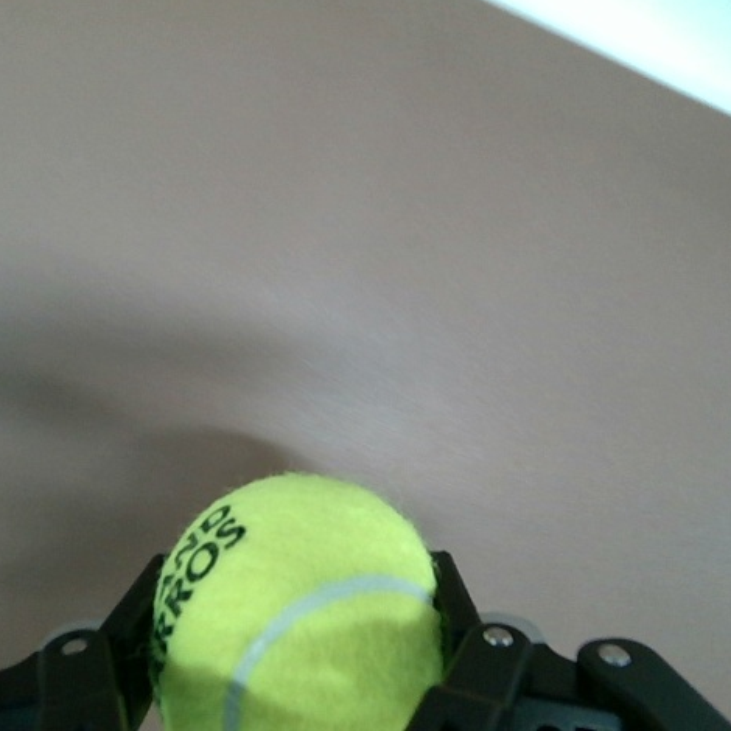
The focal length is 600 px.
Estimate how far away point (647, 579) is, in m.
0.23
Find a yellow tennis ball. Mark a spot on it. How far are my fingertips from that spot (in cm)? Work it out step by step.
Where the fingertips would meet: pixel (303, 579), depth: about 16.4 cm
Yellow tennis ball: pixel (296, 615), depth: about 11.2 cm
Ahead = object depth - fingertip depth = 11.2 - 16.4 = -5.2 cm
Right of the fingertips: about 0.2 cm
Down from the fingertips: about -1.2 cm
Straight-line distance = sqrt(ahead^2 + right^2 + down^2) = sqrt((-5.2)^2 + 0.2^2 + (-1.2)^2) = 5.3 cm
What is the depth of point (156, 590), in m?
0.13
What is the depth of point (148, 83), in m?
0.20
